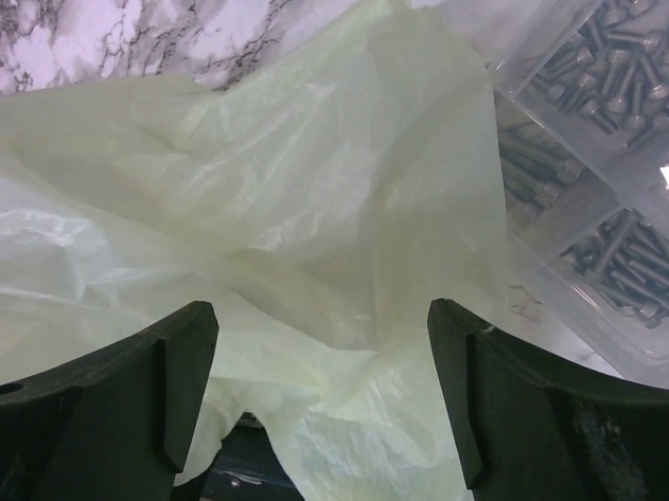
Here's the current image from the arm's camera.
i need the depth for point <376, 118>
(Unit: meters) 0.167 meters.
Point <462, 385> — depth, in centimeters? 11.1 centimeters.
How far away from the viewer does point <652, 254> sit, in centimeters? 17.0 centimeters.
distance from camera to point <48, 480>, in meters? 0.065 meters.
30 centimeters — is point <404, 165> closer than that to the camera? Yes.
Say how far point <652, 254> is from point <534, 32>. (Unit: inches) 4.1 inches.
